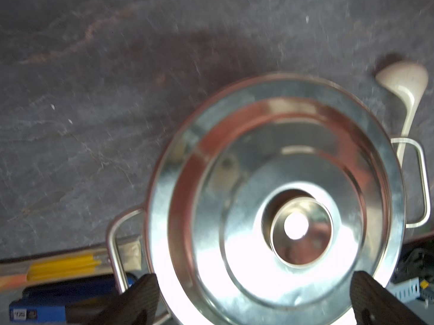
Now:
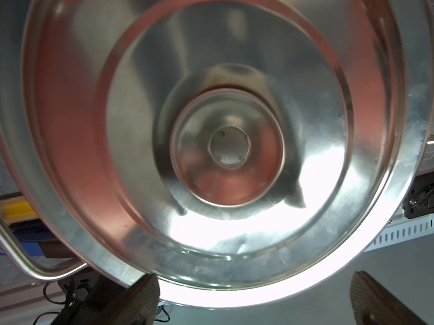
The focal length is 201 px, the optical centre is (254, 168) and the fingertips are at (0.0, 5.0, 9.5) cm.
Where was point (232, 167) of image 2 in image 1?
[297, 240]
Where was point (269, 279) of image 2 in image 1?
out of view
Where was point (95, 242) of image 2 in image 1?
[184, 294]
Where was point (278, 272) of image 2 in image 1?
[319, 322]
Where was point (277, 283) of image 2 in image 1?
out of view
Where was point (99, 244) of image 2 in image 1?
[185, 299]
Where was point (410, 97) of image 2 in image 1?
[393, 200]
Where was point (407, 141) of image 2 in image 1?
[394, 225]
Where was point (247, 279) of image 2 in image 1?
out of view
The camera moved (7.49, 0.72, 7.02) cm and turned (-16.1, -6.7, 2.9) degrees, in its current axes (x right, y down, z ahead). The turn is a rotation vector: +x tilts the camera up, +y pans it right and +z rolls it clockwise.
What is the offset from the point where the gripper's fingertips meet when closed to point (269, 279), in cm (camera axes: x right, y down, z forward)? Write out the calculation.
Match in image 1: out of view, so can't triangulate
Depth by eye ≈ 15.6 cm
Right of the camera ≈ 1.1 cm
Down from the camera ≈ 8.1 cm
From the fingertips = (right, down, depth) - fingertips = (1.1, 8.1, 15.6) - (0.0, 5.0, 9.5) = (1.1, 3.1, 6.1) cm
If I closed now, would that point be between the fingertips? no
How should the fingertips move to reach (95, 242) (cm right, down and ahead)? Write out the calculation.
Match in image 1: (184, 294)
Lens distortion: small
Without the rotation = (184, 294) rotated by (16.1, 6.7, -2.9) degrees = (220, 225)
Disparity in x = 220 - 95 = 125 px
Pixels from centre = 220 - 254 = -34 px
Depth = (focal length * move right - pixels from centre * move ahead) / disparity = (201 * 7.49 - (-34) * 7.02) / 125 = (1505.49 - (-238.68)) / 125 = 1744.17 / 125 = 14.0 cm
Right of the camera ≈ -11.1 cm
Down from the camera ≈ 4.9 cm
From the fingertips = (right, down, depth) - fingertips = (-11.1, 4.9, 14.0) - (0.0, 5.0, 9.5) = (-11.1, -0.1, 4.5) cm
If I closed now, would that point be between the fingertips? no
